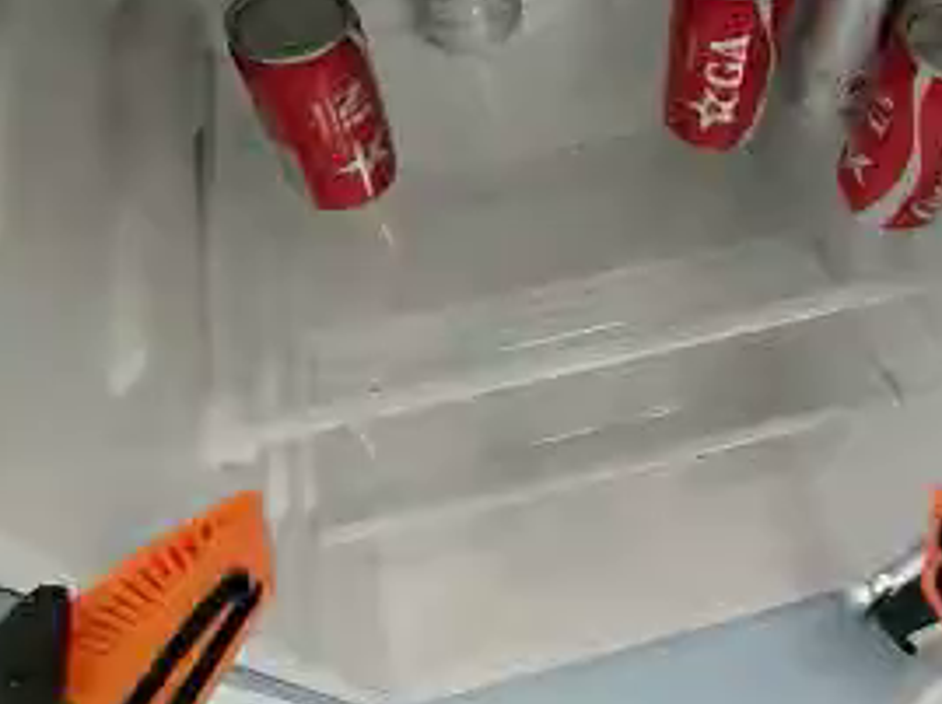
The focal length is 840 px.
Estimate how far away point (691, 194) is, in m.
0.630
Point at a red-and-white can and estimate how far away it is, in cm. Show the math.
Position in the image: (295, 29)
Edges: (256, 113), (372, 74)
Apparent size = √((372 − 256)² + (113 − 74)²) = 122 px
True size ≈ 5.3 cm
Distance = focal length × true size / apparent size = 840 × 5.3 / 122 = 36.5 cm
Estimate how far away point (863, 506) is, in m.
0.673
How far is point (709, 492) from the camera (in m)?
0.765
